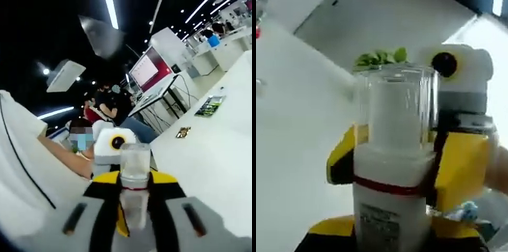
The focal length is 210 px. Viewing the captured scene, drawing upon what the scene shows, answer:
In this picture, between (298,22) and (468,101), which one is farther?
(298,22)

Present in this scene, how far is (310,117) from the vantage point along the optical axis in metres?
0.50

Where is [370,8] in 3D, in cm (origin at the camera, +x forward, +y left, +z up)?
(280.1, 20.5, 183.2)

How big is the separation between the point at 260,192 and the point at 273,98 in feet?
0.85

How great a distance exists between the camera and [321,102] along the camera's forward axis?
63.7cm

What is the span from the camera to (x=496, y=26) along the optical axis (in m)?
2.20

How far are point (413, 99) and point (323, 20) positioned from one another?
11.803 ft

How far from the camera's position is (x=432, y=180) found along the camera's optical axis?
0.07 m

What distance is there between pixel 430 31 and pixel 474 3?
85.6cm

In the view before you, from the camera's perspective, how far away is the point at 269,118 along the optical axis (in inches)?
13.97

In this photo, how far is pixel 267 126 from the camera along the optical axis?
1.083 feet

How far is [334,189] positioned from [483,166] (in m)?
0.32

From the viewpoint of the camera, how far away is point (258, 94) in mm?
373

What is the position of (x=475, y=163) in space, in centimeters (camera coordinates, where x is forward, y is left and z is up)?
(7.8, -3.9, -1.6)

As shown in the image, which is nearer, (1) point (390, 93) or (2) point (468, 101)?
(1) point (390, 93)

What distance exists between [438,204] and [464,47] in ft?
0.50

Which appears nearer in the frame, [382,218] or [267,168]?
[382,218]

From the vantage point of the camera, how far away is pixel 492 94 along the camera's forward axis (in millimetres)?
2115

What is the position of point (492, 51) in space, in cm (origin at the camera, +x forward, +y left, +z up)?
(218.6, -138.1, 94.5)

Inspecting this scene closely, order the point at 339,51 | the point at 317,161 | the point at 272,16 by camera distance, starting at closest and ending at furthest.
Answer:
1. the point at 317,161
2. the point at 272,16
3. the point at 339,51

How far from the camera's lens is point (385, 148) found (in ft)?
0.25

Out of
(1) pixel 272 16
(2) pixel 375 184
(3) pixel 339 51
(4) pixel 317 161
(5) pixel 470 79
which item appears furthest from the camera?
(3) pixel 339 51

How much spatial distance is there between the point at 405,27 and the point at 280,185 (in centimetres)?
278.9
